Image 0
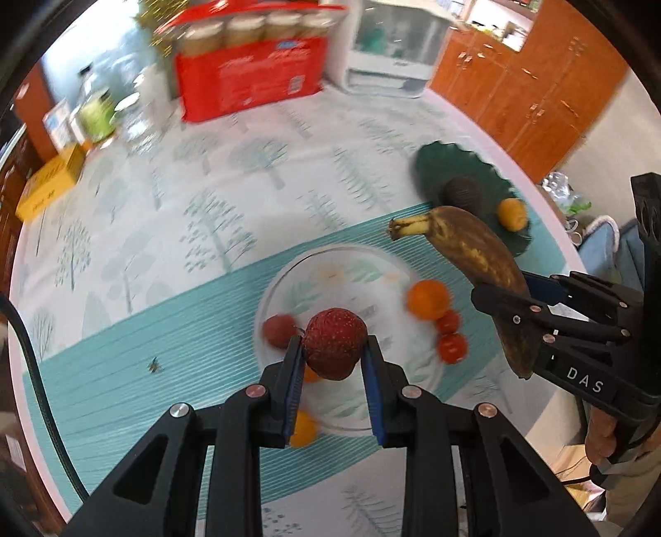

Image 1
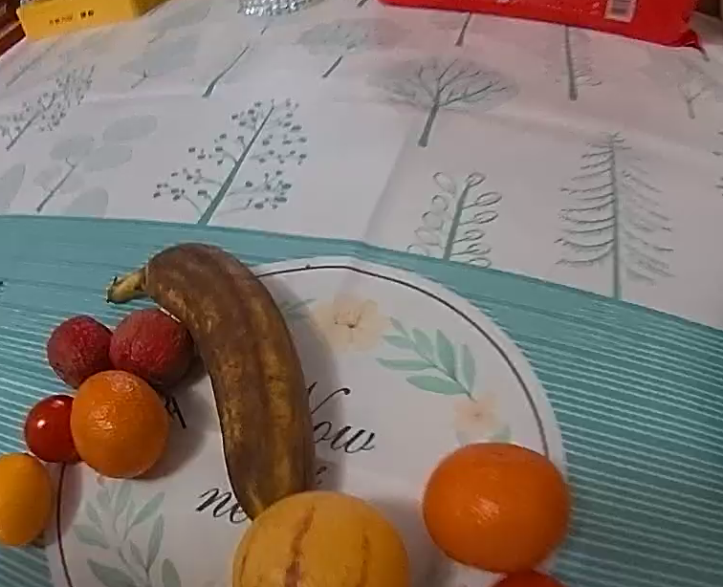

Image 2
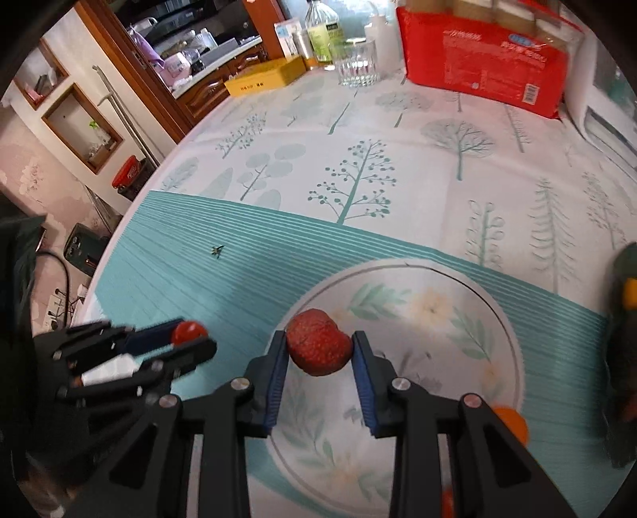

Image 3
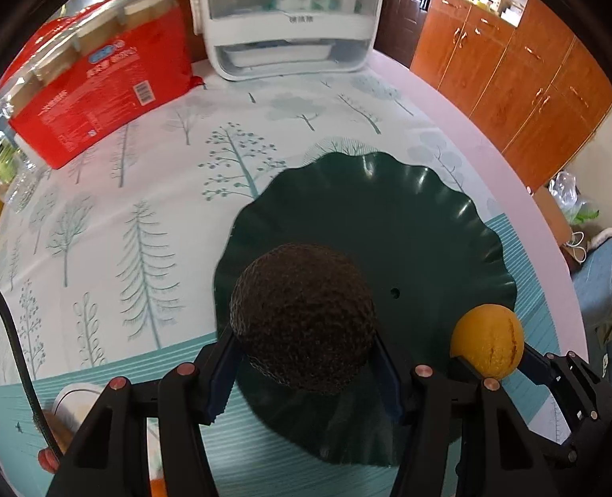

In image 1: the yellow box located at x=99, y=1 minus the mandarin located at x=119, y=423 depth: 36.2 cm.
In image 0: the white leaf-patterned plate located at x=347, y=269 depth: 27.6 cm.
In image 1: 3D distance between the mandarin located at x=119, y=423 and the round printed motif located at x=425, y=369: 11.9 cm.
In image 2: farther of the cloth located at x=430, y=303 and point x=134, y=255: Point x=134, y=255.
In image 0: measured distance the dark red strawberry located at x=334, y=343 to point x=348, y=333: 0.8 cm.
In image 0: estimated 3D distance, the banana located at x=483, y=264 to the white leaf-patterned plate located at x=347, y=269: 16.0 cm.
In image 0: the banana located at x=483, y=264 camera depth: 13.5 cm.
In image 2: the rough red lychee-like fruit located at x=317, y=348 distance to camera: 10.4 cm.
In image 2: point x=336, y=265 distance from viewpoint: 19.8 cm.
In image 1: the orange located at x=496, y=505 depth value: 15.3 cm.
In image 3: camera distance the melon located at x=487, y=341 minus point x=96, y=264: -6.6 cm.
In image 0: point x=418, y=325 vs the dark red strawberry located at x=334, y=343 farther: Point x=418, y=325.
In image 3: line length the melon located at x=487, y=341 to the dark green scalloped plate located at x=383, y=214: 12.6 cm.
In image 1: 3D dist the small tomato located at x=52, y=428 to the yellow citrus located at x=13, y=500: 3.3 cm.
